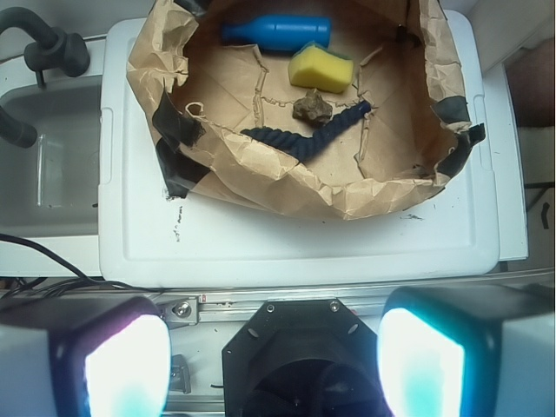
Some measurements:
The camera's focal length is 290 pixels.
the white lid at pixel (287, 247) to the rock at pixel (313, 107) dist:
5.4 inches.
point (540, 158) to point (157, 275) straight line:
17.0 inches.
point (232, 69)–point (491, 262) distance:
13.2 inches.
